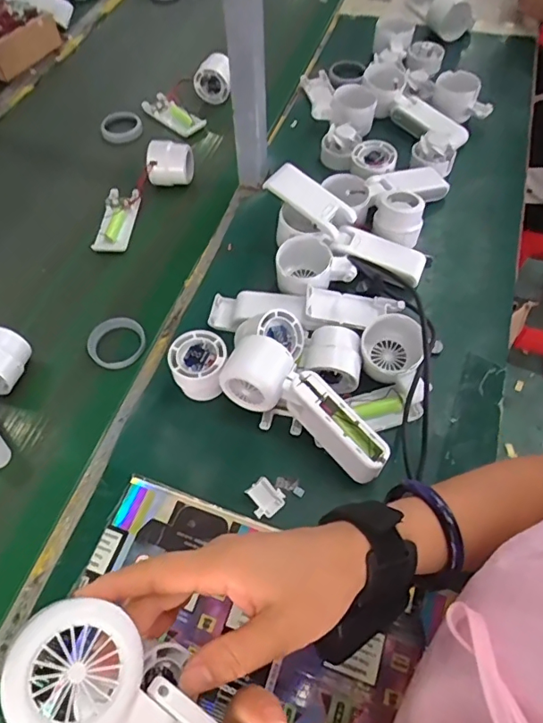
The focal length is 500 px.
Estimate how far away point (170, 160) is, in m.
0.648
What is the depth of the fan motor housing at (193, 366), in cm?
49.0
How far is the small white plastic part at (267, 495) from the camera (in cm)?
44.6
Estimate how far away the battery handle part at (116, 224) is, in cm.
64.9
